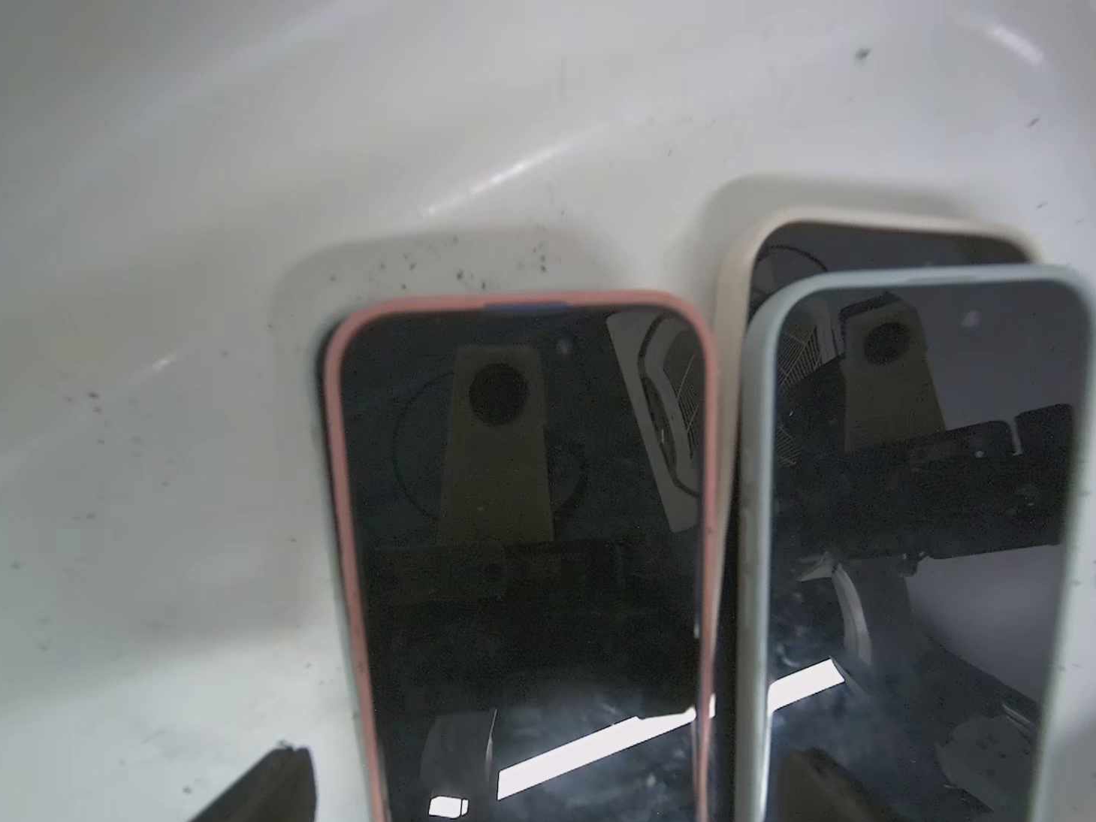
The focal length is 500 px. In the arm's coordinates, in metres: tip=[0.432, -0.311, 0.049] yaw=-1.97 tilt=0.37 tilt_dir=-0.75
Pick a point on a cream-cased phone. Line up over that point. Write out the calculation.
Cream-cased phone: at (886, 234)
Going straight down, the gripper lands at: (517, 706)
Error right in the image ≈ 0.081 m
Error up in the image ≈ 0.095 m
Image right, in the arm's axes = (cos(yaw), sin(yaw)) = (cos(-1.97), sin(-1.97)) = (-0.389, -0.921)
Image up, in the arm's axes = (-sin(yaw), cos(yaw)) = (0.921, -0.389)
Move = error right * image right + error up * image up = 0.081 * (-0.389, -0.921) + 0.095 * (0.921, -0.389) = (0.056, -0.112) m
New position = tip + move = (0.432, -0.311) + (0.056, -0.112) = (0.488, -0.423) m
Distance to move = sqrt(0.056^2 + (-0.112)^2) = 0.125 m
Lined up before the move (within 0.02 m)? 0.125 >= 0.02, so no
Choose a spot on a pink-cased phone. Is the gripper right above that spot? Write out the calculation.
Pink-cased phone: at (517, 584)
Going straight down, the gripper lands at: (517, 706)
Error right in the image ≈ 0.001 m
Error up in the image ≈ 0.026 m
Image right, in the arm's axes = (cos(yaw), sin(yaw)) = (cos(-1.97), sin(-1.97)) = (-0.389, -0.921)
Image up, in the arm's axes = (-sin(yaw), cos(yaw)) = (0.921, -0.389)
Move = error right * image right + error up * image up = 0.001 * (-0.389, -0.921) + 0.026 * (0.921, -0.389) = (0.024, -0.011) m
New position = tip + move = (0.432, -0.311) + (0.024, -0.011) = (0.456, -0.322) m
Distance to move = sqrt(0.024^2 + (-0.011)^2) = 0.026 m
Lined up (within 0.02 m)? 0.026 >= 0.02, so no
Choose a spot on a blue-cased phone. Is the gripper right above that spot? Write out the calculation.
Blue-cased phone: at (916, 547)
Going straight down, the gripper lands at: (517, 706)
Error right in the image ≈ 0.090 m
Error up in the image ≈ 0.031 m
Image right, in the arm's axes = (cos(yaw), sin(yaw)) = (cos(-1.97), sin(-1.97)) = (-0.389, -0.921)
Image up, in the arm's axes = (-sin(yaw), cos(yaw)) = (0.921, -0.389)
Move = error right * image right + error up * image up = 0.090 * (-0.389, -0.921) + 0.031 * (0.921, -0.389) = (-0.006, -0.095) m
New position = tip + move = (0.432, -0.311) + (-0.006, -0.095) = (0.426, -0.406) m
Distance to move = sqrt((-0.006)^2 + (-0.095)^2) = 0.095 m
Lined up (within 0.02 m)? 0.095 >= 0.02, so no
